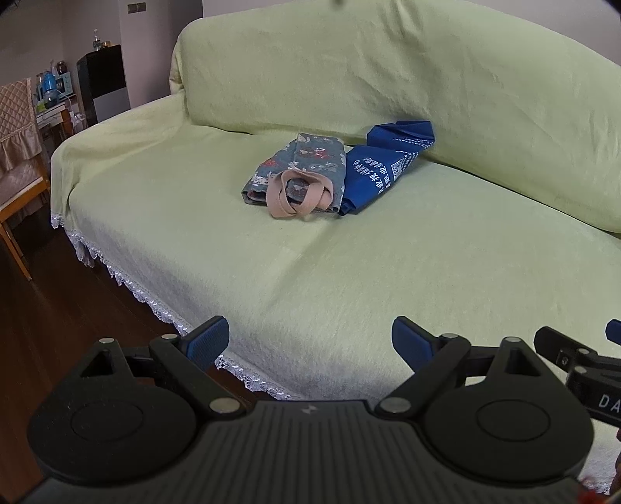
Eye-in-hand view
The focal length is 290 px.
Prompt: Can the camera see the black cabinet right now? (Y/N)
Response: Y

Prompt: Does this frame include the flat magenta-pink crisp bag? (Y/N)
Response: N

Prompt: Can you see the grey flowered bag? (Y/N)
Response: Y

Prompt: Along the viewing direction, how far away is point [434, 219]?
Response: Roughly 0.502 m from the viewpoint.

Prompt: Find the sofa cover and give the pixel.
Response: [349, 278]

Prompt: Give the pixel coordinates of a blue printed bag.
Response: [384, 171]

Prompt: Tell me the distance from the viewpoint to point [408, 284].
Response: 0.387 m from the camera.

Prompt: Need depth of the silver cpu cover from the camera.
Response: I can't find the silver cpu cover in this picture.

